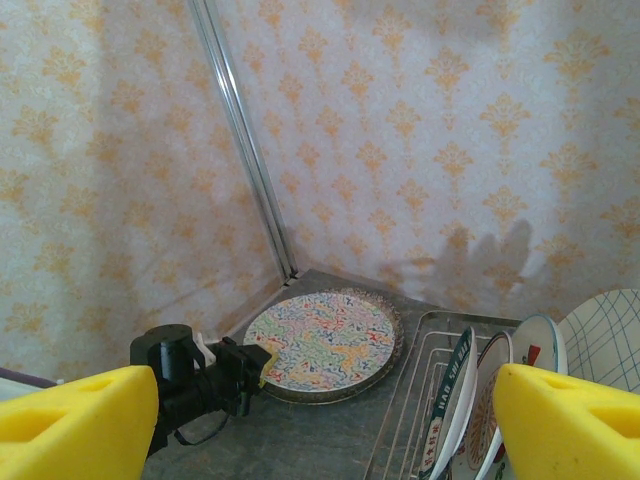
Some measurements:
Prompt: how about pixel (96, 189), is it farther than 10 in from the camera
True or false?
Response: True

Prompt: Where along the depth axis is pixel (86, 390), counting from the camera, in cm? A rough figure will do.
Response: 8 cm

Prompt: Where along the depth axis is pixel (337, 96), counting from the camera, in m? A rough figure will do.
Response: 0.63 m

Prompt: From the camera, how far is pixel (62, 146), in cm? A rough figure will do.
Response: 57 cm

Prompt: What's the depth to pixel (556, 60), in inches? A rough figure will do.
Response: 16 in

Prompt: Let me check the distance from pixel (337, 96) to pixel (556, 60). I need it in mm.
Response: 312 mm

